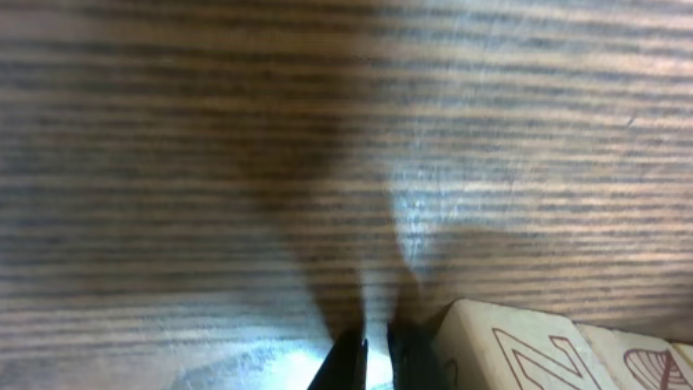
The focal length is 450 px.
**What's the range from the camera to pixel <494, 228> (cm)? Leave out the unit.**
8.4

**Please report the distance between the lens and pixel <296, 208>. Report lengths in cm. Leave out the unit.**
7.9

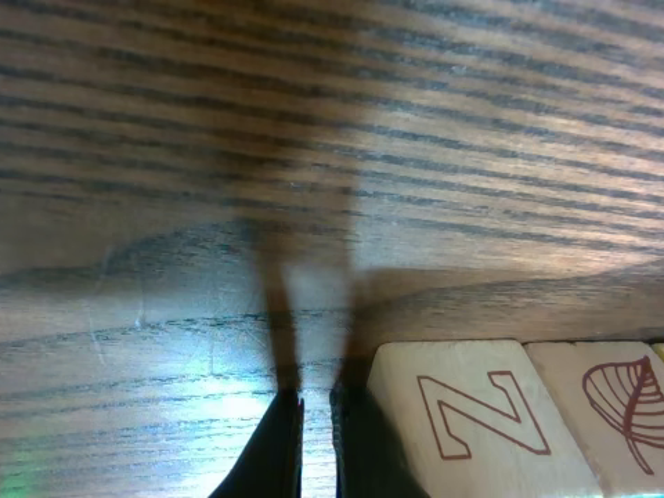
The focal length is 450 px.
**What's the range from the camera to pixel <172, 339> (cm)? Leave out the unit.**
7.8

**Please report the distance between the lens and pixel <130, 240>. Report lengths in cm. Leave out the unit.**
6.4

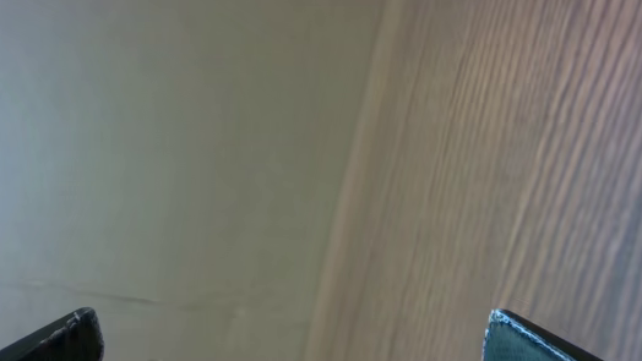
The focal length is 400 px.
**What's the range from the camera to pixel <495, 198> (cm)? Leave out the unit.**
30.6

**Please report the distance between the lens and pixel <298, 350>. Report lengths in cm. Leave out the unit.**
66.1

